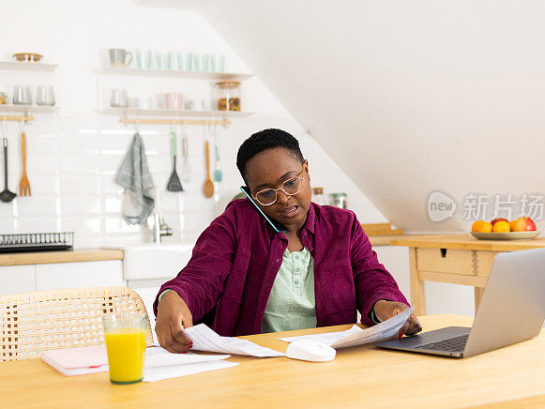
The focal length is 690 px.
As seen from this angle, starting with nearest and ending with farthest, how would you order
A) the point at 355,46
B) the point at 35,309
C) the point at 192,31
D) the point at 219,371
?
the point at 219,371 → the point at 35,309 → the point at 355,46 → the point at 192,31

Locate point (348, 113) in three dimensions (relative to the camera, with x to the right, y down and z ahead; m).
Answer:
(0.40, -0.48, 3.65)

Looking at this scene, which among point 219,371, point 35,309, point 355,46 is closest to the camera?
point 219,371

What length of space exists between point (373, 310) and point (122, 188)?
2400 millimetres

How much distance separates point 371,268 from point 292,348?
0.61m

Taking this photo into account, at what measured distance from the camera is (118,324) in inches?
42.5

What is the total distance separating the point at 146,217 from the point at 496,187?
1810 millimetres

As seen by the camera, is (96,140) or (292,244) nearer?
(292,244)

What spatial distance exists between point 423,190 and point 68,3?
7.04ft

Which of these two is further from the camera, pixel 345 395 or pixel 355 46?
pixel 355 46

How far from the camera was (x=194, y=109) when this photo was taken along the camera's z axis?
3.80 m

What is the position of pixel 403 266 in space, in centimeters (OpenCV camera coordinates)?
(72, 34, 377)

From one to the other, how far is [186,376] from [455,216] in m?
2.79

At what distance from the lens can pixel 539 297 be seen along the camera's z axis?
4.23 feet

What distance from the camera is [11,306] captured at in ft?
5.26

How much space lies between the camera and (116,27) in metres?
3.74

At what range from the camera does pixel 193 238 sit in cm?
384

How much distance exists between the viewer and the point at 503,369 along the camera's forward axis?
109cm

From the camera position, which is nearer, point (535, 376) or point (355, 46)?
point (535, 376)

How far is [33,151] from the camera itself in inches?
138

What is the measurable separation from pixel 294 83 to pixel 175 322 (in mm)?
2658

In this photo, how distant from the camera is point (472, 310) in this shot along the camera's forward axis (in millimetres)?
3868

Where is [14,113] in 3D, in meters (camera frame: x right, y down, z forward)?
(-1.31, -0.47, 3.48)
